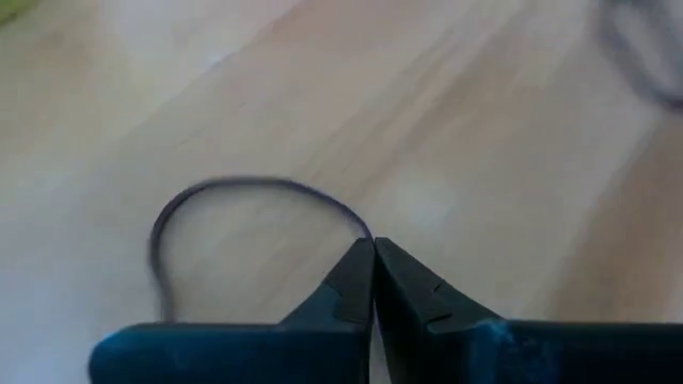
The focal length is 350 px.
Please report the distance between the lens and point (535, 292). Roughly is fine.
Answer: 12 centimeters
In this photo, does point (155, 171) lie less than 5.6 centimeters from the point the shot was taken from? True or false?
Answer: false
Point (536, 262) is how far from the camera? Roughly is fine.
Answer: 12 centimeters
